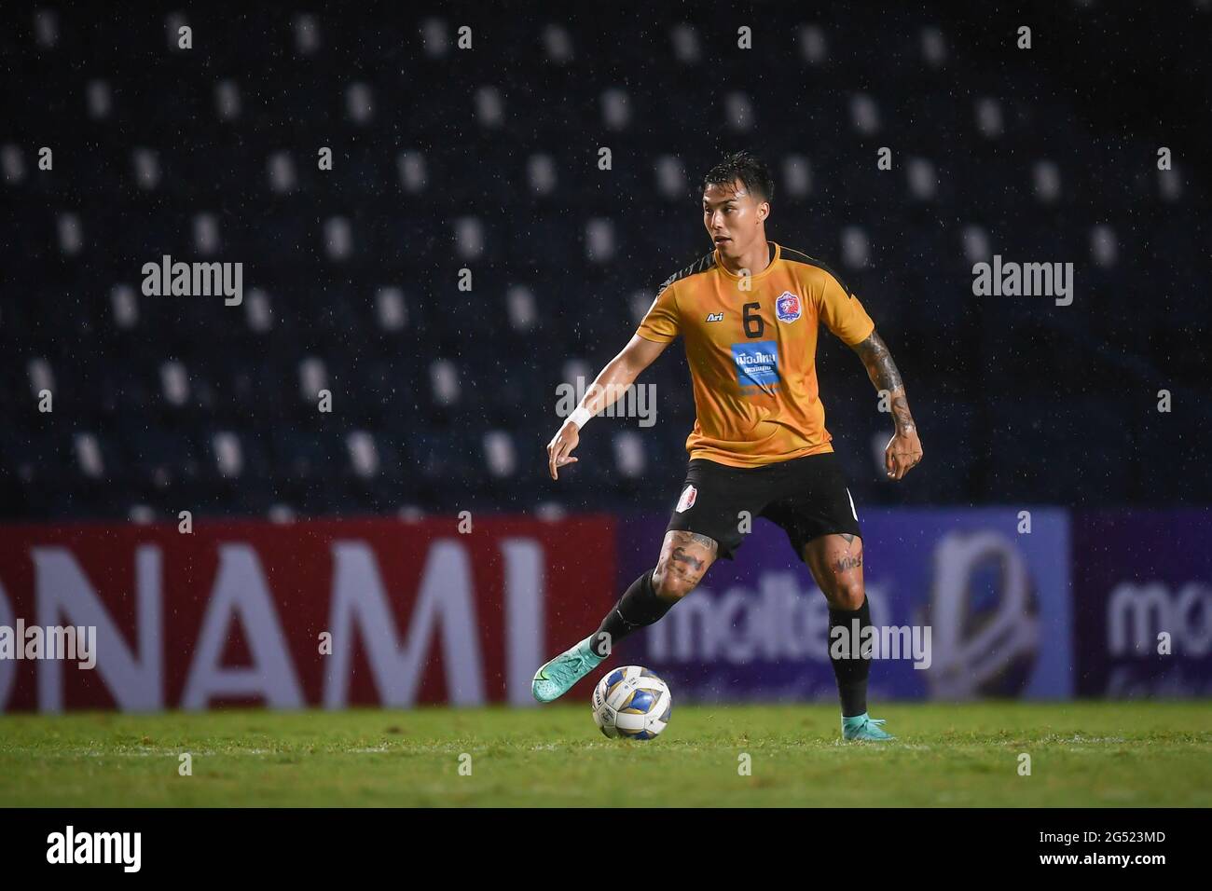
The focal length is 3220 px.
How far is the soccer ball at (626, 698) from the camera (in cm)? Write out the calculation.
Edge pixels: (591, 702), (671, 702)
Physical size ≈ 29.7 cm
Size in the image = 671 − 591 = 80 px
Distance from the camera = focal length × physical size / size in the image = 3220 × 29.7 / 80 = 1195.4 cm
